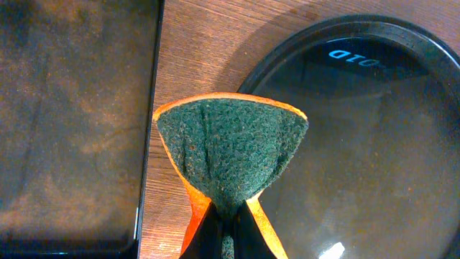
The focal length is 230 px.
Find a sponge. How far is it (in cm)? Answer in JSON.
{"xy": [232, 134], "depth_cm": 8.4}
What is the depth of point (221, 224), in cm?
7.4
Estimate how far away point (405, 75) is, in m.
0.288
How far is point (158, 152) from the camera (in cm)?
23.0
